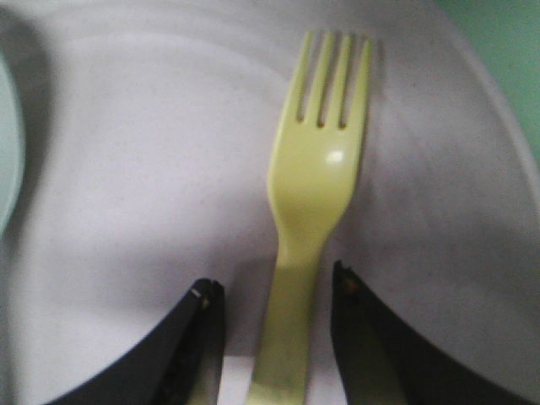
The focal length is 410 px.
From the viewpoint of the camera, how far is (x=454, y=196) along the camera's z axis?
0.375 ft

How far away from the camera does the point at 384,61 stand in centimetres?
11.5

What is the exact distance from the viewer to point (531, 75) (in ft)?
0.39

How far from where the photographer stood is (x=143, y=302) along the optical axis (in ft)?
0.43

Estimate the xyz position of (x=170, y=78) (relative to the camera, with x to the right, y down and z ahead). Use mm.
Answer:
(-29, -34, 123)

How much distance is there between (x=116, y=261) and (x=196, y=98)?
0.06 meters

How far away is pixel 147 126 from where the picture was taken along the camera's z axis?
125 mm

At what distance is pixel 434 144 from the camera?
4.49 inches

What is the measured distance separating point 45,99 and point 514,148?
133 millimetres

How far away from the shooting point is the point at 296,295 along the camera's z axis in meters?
0.12

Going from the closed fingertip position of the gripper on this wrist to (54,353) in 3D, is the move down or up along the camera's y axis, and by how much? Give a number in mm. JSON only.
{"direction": "down", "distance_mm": 19}

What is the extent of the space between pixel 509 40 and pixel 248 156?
8.0 cm

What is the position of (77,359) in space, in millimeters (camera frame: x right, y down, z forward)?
(-61, 53, 134)

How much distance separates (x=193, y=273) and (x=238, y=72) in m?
0.06

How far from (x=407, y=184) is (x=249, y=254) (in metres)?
0.05

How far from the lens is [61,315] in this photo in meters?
0.13

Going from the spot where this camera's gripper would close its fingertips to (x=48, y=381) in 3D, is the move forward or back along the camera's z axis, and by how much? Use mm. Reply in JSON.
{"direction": "forward", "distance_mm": 19}

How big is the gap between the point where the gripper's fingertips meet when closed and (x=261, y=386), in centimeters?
2.6

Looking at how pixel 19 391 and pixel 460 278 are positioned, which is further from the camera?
pixel 19 391

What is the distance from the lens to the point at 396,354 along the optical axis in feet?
0.24

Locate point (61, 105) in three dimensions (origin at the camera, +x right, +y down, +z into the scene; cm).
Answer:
(-6.2, -2.6, 12.6)

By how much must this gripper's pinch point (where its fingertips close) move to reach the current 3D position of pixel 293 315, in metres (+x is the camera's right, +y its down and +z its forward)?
(0.004, 0.003, 0.002)

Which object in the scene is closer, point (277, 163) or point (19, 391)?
point (277, 163)

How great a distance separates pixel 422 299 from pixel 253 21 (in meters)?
0.09
